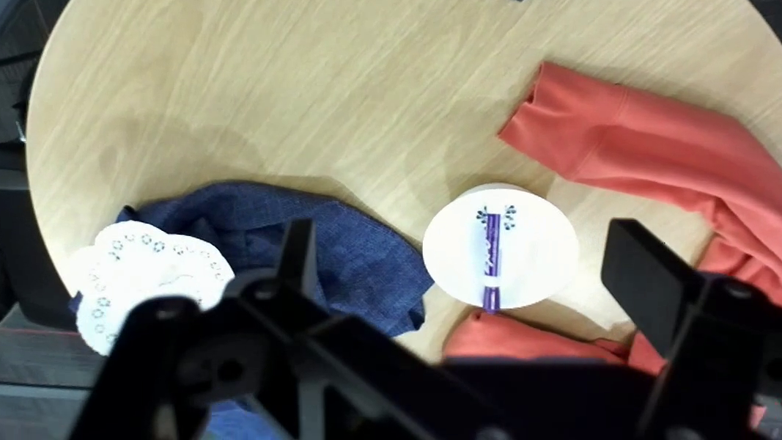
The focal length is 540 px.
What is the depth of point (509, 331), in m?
0.62
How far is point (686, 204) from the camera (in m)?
0.52
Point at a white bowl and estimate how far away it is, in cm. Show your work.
Position in the image: (536, 237)
Opposite edges: (423, 236), (577, 255)
Size in pixels = √((577 - 423)² + (255 - 236)²) = 155 px
Real size ≈ 15.0 cm
Depth = focal length × real size / size in pixels = 540 × 15.0 / 155 = 52.3 cm
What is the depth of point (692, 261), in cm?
57.4
